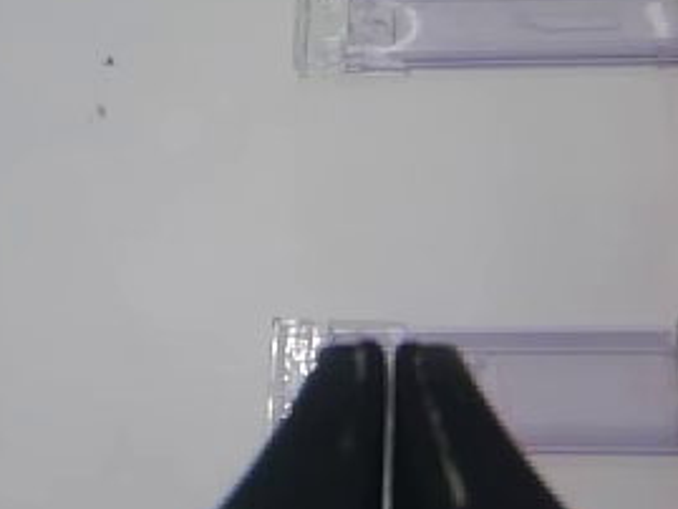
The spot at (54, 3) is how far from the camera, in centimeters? 42.7 centimeters.
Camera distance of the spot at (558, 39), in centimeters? 39.6 centimeters.
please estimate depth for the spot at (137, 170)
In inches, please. 15.3 inches.
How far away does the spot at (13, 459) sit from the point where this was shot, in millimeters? 348 millimeters.
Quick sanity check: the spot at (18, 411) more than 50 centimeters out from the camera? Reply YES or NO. NO.
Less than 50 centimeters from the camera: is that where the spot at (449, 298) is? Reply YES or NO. YES.
